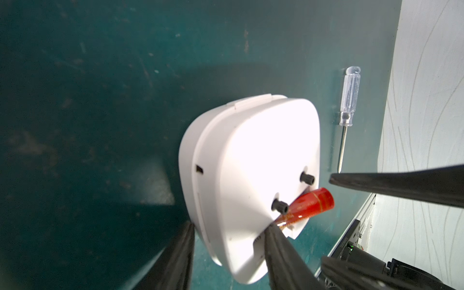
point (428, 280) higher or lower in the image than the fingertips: Lower.
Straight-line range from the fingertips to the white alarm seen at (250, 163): 4.6 centimetres.
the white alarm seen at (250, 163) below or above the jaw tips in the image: Above.
